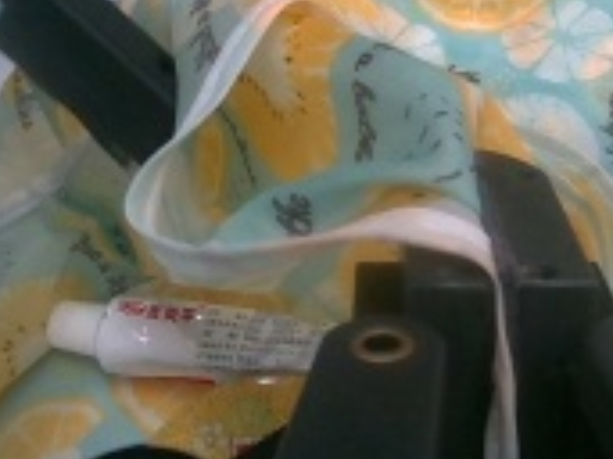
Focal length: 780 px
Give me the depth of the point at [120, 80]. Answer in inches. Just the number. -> 5.5
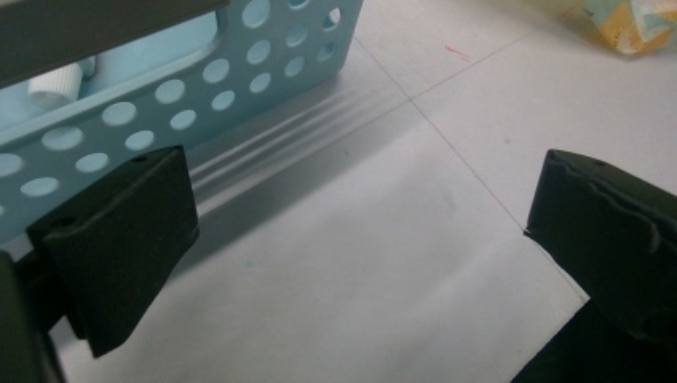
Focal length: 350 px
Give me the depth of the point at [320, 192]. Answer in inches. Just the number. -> 5.4
